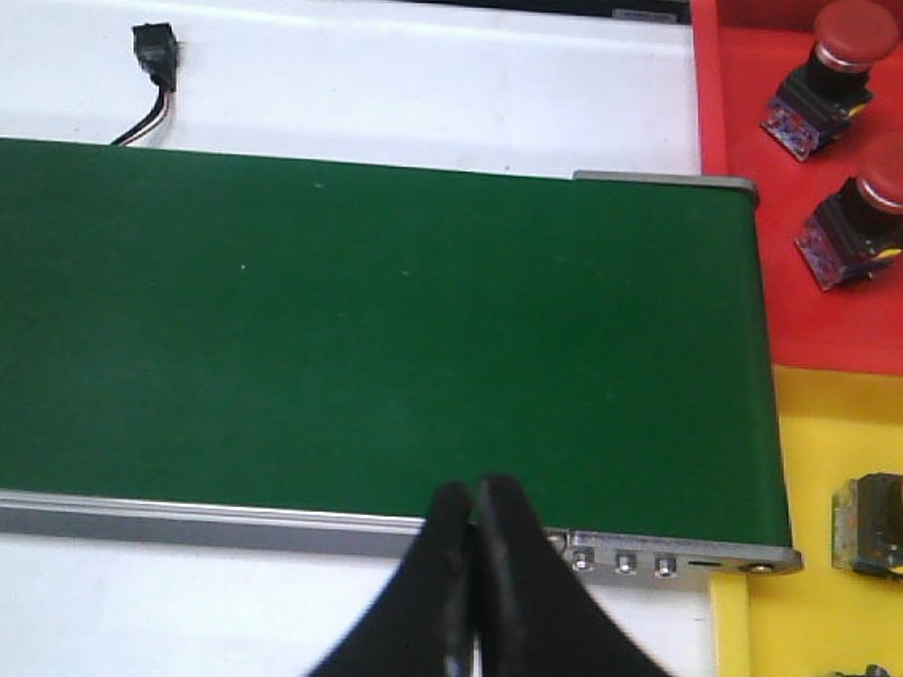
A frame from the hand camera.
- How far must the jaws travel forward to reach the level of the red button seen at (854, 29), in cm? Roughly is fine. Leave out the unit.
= 29
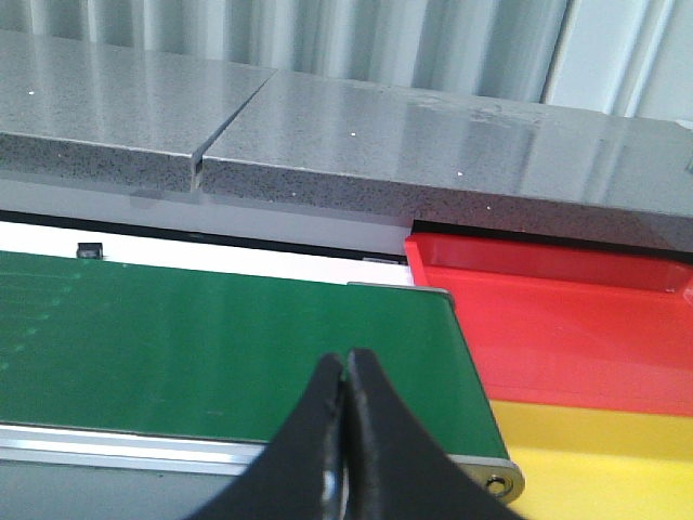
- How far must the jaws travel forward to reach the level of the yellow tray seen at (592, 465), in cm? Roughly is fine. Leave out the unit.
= 18
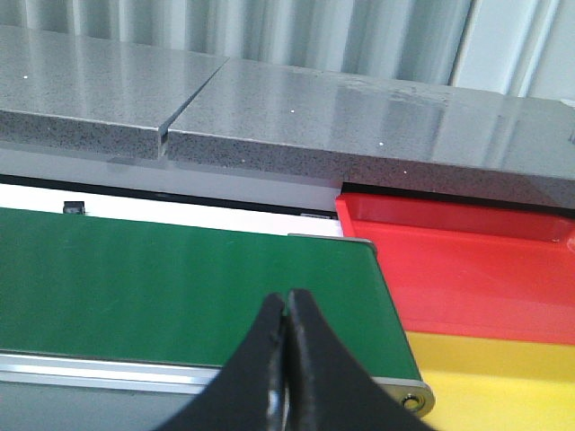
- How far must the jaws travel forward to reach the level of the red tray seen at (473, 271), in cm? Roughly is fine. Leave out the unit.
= 34
